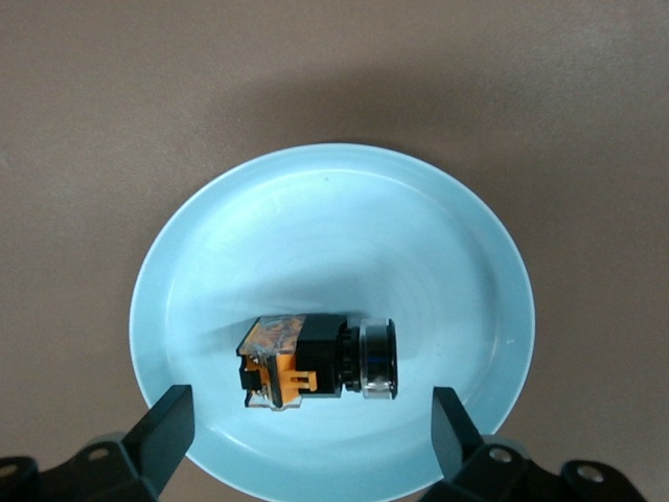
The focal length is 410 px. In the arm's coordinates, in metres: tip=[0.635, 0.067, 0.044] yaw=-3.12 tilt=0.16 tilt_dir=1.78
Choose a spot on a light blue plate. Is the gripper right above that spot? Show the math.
Light blue plate: pixel (359, 230)
Where the gripper would land: (312, 398)
Error right in the image ≈ 0.021 m
Error up in the image ≈ 0.067 m
Image right, in the arm's axes = (cos(yaw), sin(yaw)) = (cos(-3.12), sin(-3.12)) = (-1.000, -0.022)
Image up, in the arm's axes = (-sin(yaw), cos(yaw)) = (0.022, -1.000)
Move = error right × image right + error up × image up = 0.021 × (-1.000, -0.022) + 0.067 × (0.022, -1.000) = (-0.020, -0.067) m
New position = tip + move = (0.635, 0.067) + (-0.020, -0.067) = (0.615, 0.000) m
Length of the move = √((-0.020)² + (-0.067)²) = 0.070 m
Lined up (within 0.02 m)? 0.070 ≥ 0.02, so no
